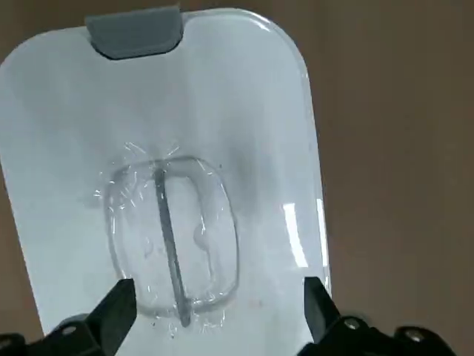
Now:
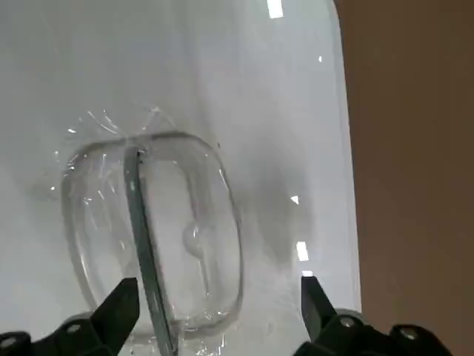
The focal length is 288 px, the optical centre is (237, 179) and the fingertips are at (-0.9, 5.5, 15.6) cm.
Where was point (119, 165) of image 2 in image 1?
[147, 180]
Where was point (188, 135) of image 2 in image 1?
[197, 158]
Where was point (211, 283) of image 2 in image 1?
[215, 270]
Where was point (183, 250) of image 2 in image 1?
[193, 244]
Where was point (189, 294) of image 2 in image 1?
[198, 277]
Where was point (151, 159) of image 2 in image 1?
[170, 175]
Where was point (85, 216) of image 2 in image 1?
[120, 217]
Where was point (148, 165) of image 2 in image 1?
[168, 180]
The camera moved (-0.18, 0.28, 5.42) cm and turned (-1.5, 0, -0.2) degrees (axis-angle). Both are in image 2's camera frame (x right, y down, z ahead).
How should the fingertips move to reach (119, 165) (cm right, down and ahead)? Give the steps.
In image 1: (147, 180)
Lens distortion: small
Without the rotation = (147, 180) rotated by (1.5, 0, 0.2) degrees = (147, 172)
Disparity in x = 147 - 119 = 28 px
Pixels from centre = 147 - 237 = -90 px
Depth = (focal length × move right - pixels from centre × move ahead) / disparity = (288 × (-0.18) - (-90) × 5.42) / 28 = (-51.84 - (-487.8)) / 28 = 435.96 / 28 = 15.6 cm
Right of the camera = (x - centre x) × depth / focal length = (119 - 237) × 15.6 / 288 = -6.4 cm
Down from the camera = (y - centre y) × depth / focal length = (165 - 179) × 15.6 / 288 = -0.8 cm
From the fingertips = (right, down, depth) - fingertips = (-6.4, -0.8, 15.6) - (-0.9, 5.5, 15.6) = (-5.5, -6.3, 0.0) cm
Between the fingers? no
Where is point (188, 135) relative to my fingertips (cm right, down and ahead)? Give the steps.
In image 1: (197, 158)
Lens distortion: small
Without the rotation = (197, 158) rotated by (1.5, 0, 0.2) degrees = (197, 150)
Disparity in y = 150 - 135 = 15 px
Pixels from centre = 150 - 179 = -29 px
Depth = (focal length × move down - pixels from centre × move ahead) / disparity = (288 × 0.28 - (-29) × 5.42) / 15 = (80.64 - (-157.18)) / 15 = 237.82 / 15 = 15.9 cm
Right of the camera = (x - centre x) × depth / focal length = (188 - 237) × 15.9 / 288 = -2.7 cm
Down from the camera = (y - centre y) × depth / focal length = (135 - 179) × 15.9 / 288 = -2.4 cm
From the fingertips = (right, down, depth) - fingertips = (-2.7, -2.4, 15.9) - (-0.9, 5.5, 15.6) = (-1.8, -7.9, 0.3) cm
Between the fingers? no
